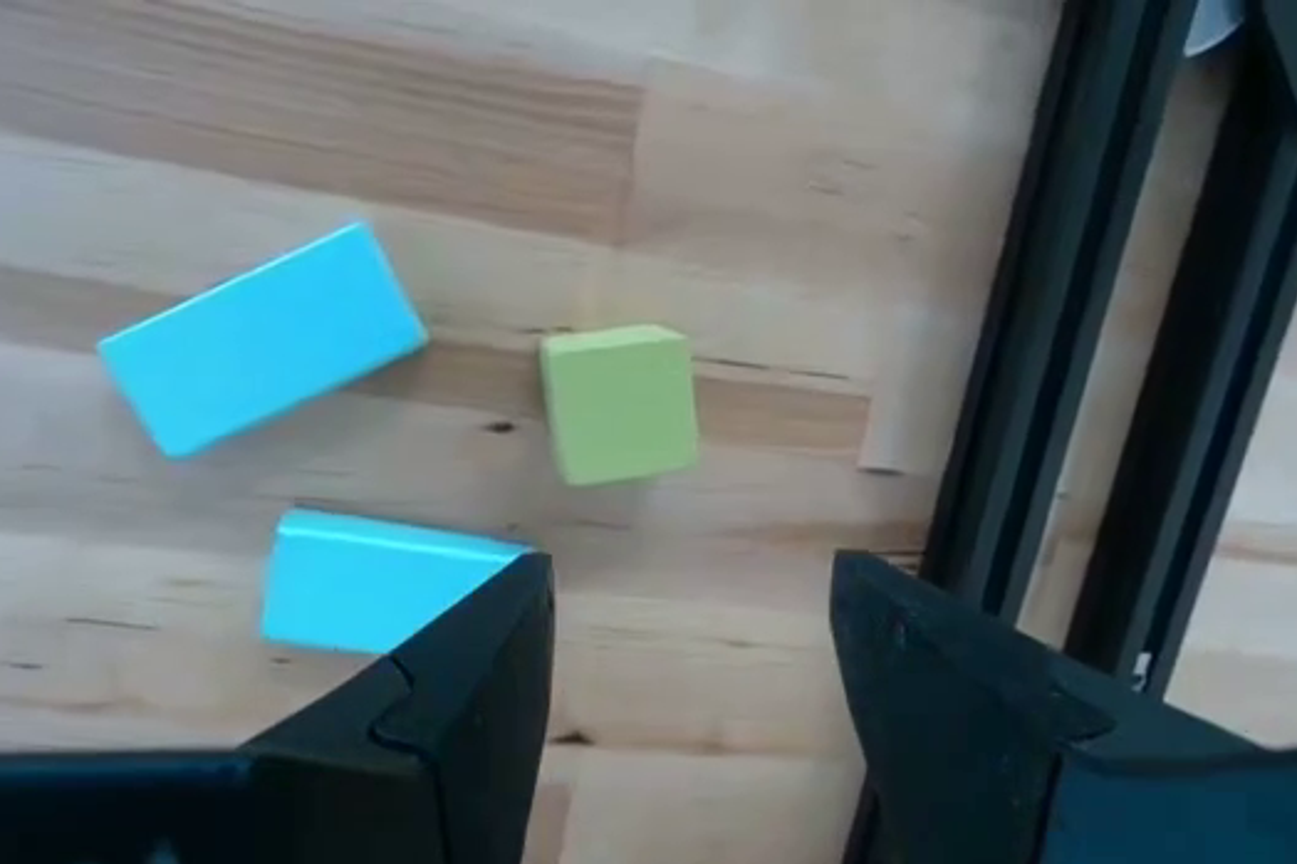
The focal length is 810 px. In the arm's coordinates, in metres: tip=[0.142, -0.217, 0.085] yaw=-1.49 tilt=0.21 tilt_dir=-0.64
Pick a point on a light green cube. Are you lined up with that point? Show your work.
Light green cube: at (622, 404)
Going straight down, the gripper lands at: (633, 467)
Gap right in the picture: about -0.003 m
Gap up in the picture: about 0.014 m
Picture right, in the arm's axes = (cos(yaw), sin(yaw)) = (cos(-1.49), sin(-1.49)) = (0.081, -0.997)
Picture up, in the arm's axes = (-sin(yaw), cos(yaw)) = (0.997, 0.081)
Move = gap right * picture right + gap up * picture up = -0.003 * (0.081, -0.997) + 0.014 * (0.997, 0.081) = (0.014, 0.004) m
New position = tip + move = (0.142, -0.217) + (0.014, 0.004) = (0.156, -0.213) m
Length of the move = sqrt(0.014^2 + 0.004^2) = 0.015 m
Lined up (within 0.02 m)? 0.015 < 0.02, so yes
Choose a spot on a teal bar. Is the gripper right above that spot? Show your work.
Teal bar: at (266, 340)
Going straight down, the gripper lands at: (633, 467)
Gap right in the picture: about -0.078 m
Gap up in the picture: about 0.027 m
Picture right, in the arm's axes = (cos(yaw), sin(yaw)) = (cos(-1.49), sin(-1.49)) = (0.081, -0.997)
Picture up, in the arm's axes = (-sin(yaw), cos(yaw)) = (0.997, 0.081)
Move = gap right * picture right + gap up * picture up = -0.078 * (0.081, -0.997) + 0.027 * (0.997, 0.081) = (0.021, 0.080) m
New position = tip + move = (0.142, -0.217) + (0.021, 0.080) = (0.163, -0.137) m
Length of the move = sqrt(0.021^2 + 0.080^2) = 0.083 m
Lined up (within 0.02 m)? 0.083 >= 0.02, so no
